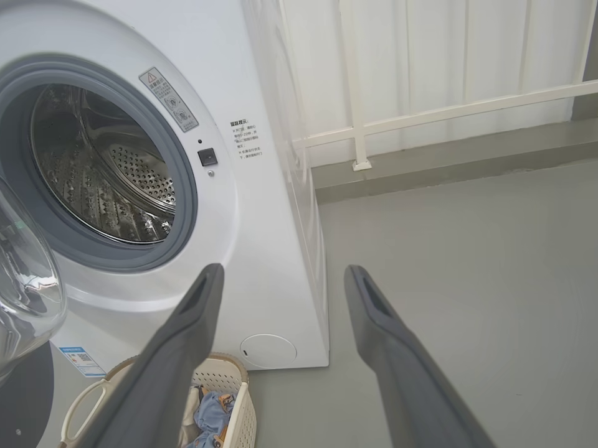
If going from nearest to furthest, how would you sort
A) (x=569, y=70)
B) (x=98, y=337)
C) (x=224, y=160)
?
(x=224, y=160) < (x=98, y=337) < (x=569, y=70)

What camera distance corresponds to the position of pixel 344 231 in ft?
3.191

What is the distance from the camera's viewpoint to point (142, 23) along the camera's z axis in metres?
0.290

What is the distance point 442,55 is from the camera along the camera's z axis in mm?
976

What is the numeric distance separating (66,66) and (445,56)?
103.3 cm

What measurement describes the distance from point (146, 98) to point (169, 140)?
0.054 meters

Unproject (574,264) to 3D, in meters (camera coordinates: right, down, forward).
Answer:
(0.597, 0.089, 0.688)

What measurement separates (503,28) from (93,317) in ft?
4.247

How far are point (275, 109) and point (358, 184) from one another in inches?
28.95

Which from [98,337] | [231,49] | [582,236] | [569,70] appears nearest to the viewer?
[231,49]

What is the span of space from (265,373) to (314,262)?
0.263 metres

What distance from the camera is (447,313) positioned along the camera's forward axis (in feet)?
2.123

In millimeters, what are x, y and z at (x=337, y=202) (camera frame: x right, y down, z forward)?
(135, -73, 1082)

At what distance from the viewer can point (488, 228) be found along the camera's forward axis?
33.60 inches

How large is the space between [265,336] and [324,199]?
0.626 meters

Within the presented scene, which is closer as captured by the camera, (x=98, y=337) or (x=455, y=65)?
(x=98, y=337)

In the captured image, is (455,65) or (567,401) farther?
(455,65)

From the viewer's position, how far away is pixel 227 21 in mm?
288

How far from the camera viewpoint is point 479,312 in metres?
0.636

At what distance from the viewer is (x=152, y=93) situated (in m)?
0.342

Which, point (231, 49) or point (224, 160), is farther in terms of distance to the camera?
point (224, 160)

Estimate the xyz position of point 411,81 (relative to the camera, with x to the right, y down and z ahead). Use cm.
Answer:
(36.2, -45.8, 100.8)

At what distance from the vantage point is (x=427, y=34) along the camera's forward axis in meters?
0.946
